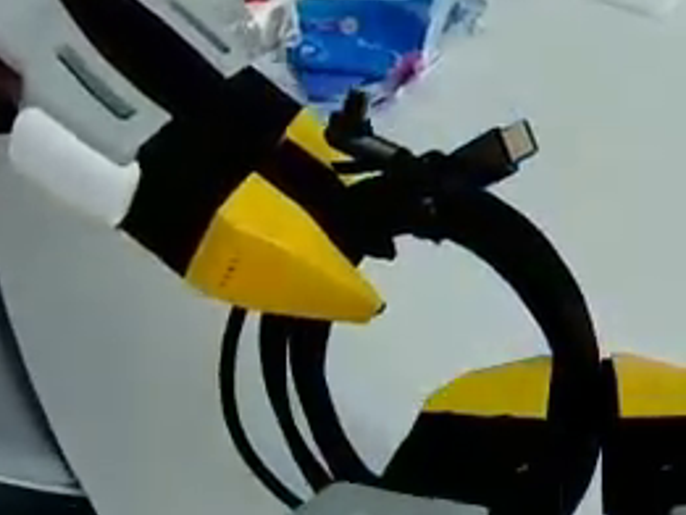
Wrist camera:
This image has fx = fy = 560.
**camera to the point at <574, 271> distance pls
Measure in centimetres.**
28.5cm

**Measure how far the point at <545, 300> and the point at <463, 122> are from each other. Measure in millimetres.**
277mm

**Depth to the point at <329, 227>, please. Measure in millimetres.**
150mm

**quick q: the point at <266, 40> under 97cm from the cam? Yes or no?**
Yes

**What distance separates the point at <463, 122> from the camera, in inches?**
14.7in

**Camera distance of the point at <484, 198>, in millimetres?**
128mm

